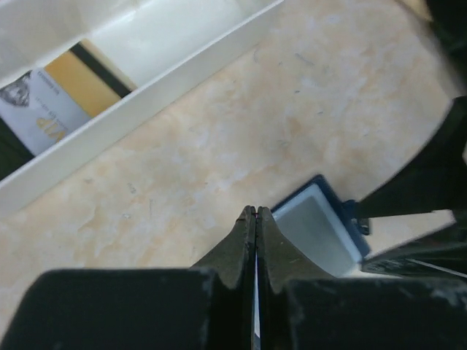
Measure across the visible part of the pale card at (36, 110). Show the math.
Real size ≈ 5.3 cm
Edge pixels: (13, 131), (63, 89)
Size in pixels = sqrt((63 - 13)^2 + (131 - 89)^2) = 65 px
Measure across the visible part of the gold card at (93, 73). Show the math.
Real size ≈ 4.7 cm
Edge pixels: (71, 96), (108, 60)
Size in pixels = sqrt((108 - 71)^2 + (96 - 60)^2) = 52 px
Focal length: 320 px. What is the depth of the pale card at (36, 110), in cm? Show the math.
Depth = focal length * real size / size in pixels = 320 * 5.3 / 65 = 26.1 cm
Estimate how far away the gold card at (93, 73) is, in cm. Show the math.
Depth = focal length * real size / size in pixels = 320 * 4.7 / 52 = 28.9 cm
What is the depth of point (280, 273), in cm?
7.4
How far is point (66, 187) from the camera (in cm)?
27.4
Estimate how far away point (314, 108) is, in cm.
34.6
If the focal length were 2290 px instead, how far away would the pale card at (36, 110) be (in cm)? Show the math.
Depth = focal length * real size / size in pixels = 2290 * 5.3 / 65 = 186.7 cm
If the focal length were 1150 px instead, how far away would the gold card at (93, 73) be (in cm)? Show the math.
Depth = focal length * real size / size in pixels = 1150 * 4.7 / 52 = 103.9 cm
